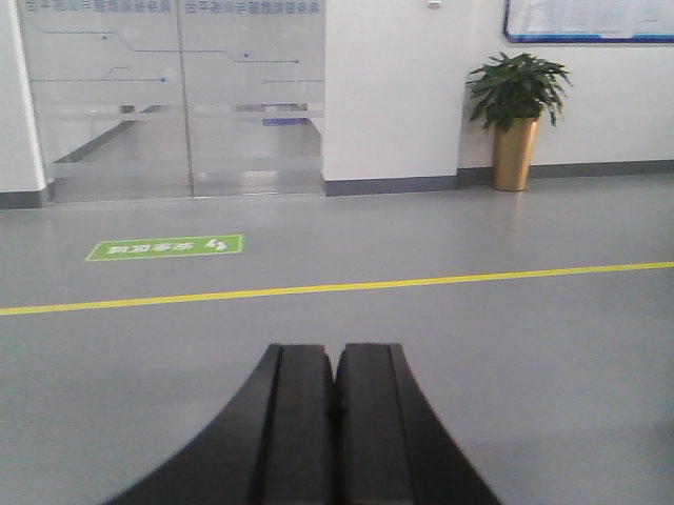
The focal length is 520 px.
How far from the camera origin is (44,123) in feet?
10.750

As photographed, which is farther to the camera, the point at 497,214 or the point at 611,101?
the point at 611,101

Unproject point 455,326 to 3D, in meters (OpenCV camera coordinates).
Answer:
(0.473, 0.362, 1.945)

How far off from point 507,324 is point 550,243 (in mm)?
969

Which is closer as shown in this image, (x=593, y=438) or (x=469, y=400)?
(x=593, y=438)

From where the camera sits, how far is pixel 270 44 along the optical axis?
329.8 cm

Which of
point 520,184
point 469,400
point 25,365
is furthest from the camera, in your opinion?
point 520,184

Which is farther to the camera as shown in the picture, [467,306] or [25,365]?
[467,306]

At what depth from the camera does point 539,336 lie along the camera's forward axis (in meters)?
1.886

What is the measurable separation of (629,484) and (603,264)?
56.22 inches

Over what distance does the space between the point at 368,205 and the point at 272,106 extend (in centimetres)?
90.3

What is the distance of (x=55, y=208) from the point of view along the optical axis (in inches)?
131.68

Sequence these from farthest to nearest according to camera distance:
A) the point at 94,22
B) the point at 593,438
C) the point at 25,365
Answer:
1. the point at 94,22
2. the point at 25,365
3. the point at 593,438

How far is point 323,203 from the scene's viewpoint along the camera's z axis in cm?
344.6

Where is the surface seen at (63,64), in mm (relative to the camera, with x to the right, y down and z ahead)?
(-1609, -1004, 3185)

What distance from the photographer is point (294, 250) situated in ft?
8.697

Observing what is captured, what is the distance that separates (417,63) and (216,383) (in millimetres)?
2583

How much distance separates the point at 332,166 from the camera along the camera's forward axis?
357.2cm

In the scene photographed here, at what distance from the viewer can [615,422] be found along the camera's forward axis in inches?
57.47

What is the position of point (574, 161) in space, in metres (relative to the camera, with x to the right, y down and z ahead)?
(1.903, -0.527, 4.070)

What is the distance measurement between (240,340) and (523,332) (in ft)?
3.353

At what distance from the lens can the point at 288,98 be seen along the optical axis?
3.409 meters

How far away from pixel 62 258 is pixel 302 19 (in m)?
1.986
